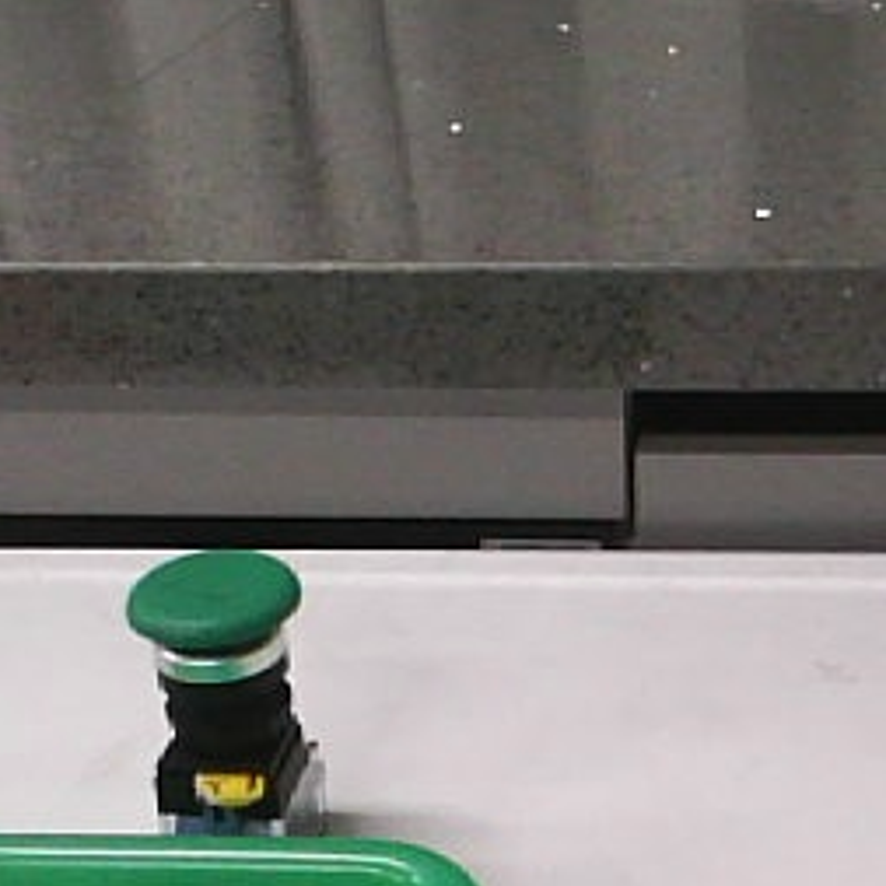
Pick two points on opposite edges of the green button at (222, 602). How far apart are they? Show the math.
Real size ~ 3.6 cm
Endpoints: (131, 602), (299, 602)
Size in pixels = 299 - 131 = 168 px
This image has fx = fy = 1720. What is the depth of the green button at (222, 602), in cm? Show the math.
Depth = focal length * real size / size in pixels = 1720 * 3.6 / 168 = 36.9 cm
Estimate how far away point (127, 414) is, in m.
0.55
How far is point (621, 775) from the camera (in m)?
0.45
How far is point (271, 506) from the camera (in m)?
0.57
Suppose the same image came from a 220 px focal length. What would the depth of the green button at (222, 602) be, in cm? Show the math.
Depth = focal length * real size / size in pixels = 220 * 3.6 / 168 = 4.7 cm
